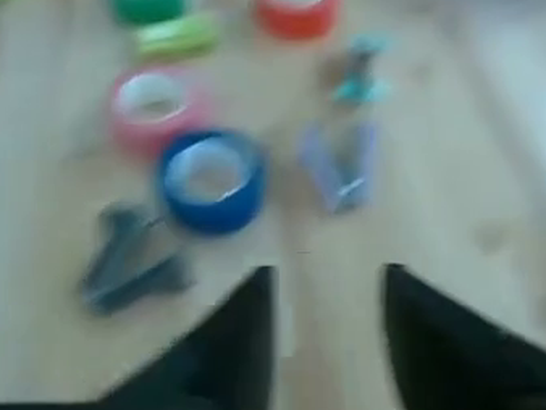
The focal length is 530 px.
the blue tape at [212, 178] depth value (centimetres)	30
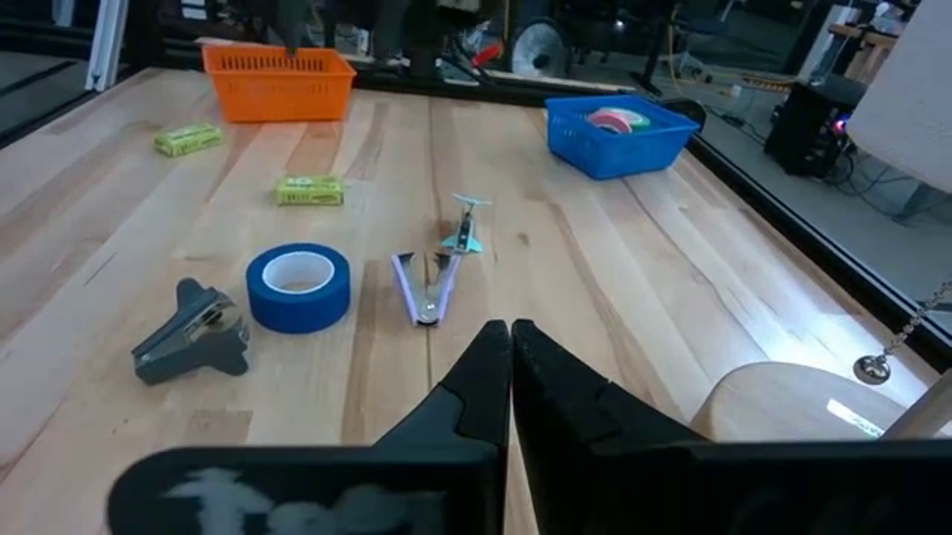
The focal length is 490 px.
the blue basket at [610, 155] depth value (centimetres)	51
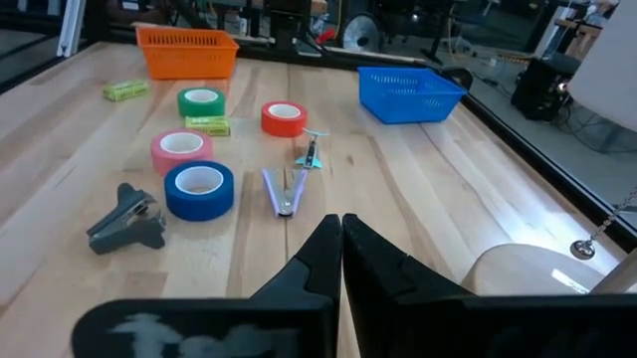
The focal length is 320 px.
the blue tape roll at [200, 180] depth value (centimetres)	30
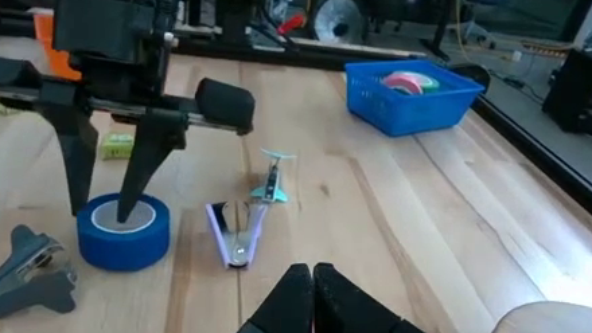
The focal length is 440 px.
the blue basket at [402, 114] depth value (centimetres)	51
